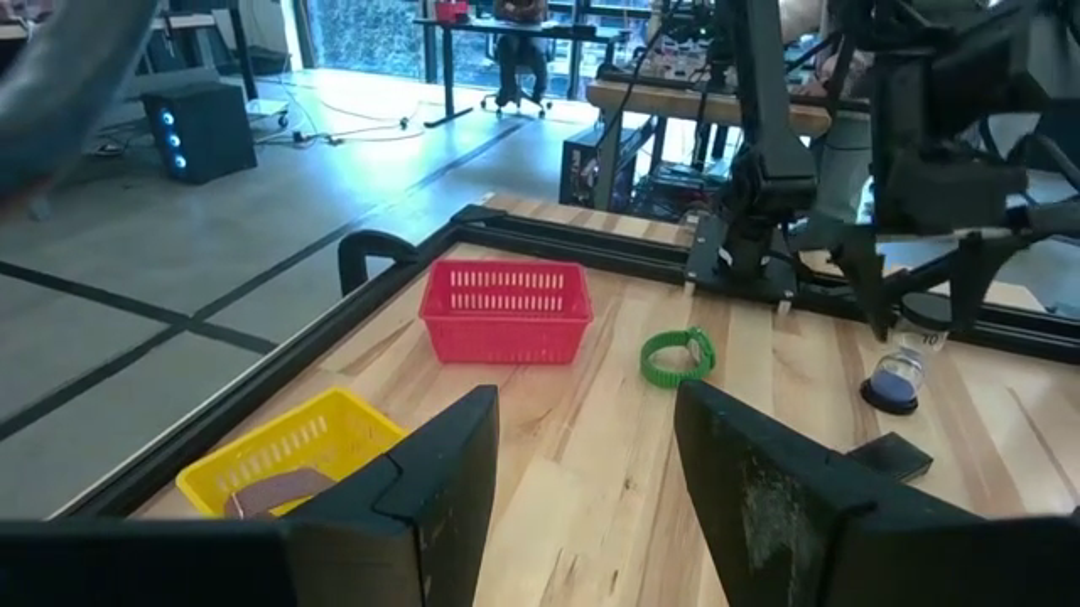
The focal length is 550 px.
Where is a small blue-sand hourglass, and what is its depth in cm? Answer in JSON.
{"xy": [920, 331], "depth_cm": 45.3}
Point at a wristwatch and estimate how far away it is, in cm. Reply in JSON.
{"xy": [692, 338], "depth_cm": 52.5}
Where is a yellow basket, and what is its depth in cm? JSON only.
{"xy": [331, 435], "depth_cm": 38.7}
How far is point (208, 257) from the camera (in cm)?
249.7
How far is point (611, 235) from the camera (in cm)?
74.4
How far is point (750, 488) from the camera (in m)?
0.076
